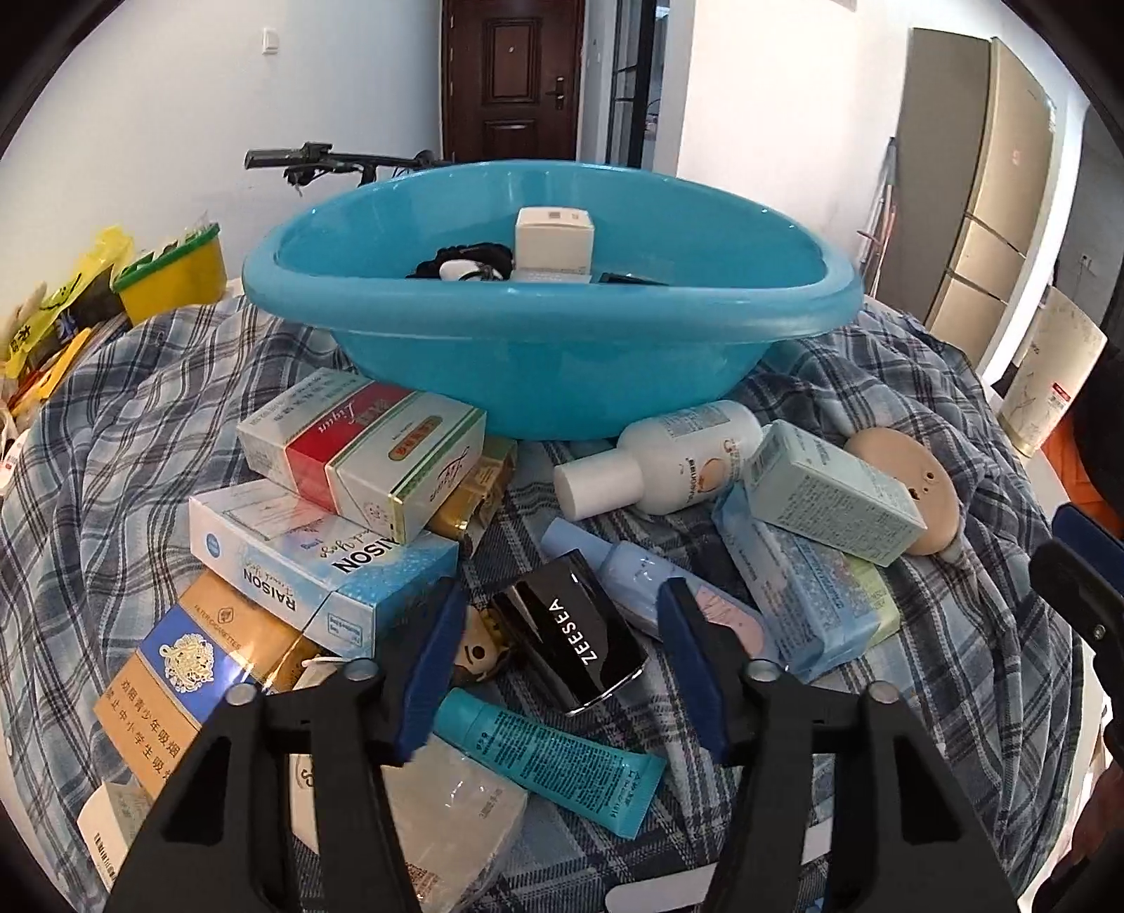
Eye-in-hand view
how wide the black ZEESEA box seen at column 571, row 633 is in millimetres?
about 29mm
What is the direct line distance between the blue basin seen at column 556, row 317 and the mint box seen at column 833, row 496 in millimetres?
about 110mm
Report the depth value at the white bottle. (Unit: millimetres)
about 157mm
Which is further into the scene, the white box seen at column 553, row 243 or the teal tube?
the white box
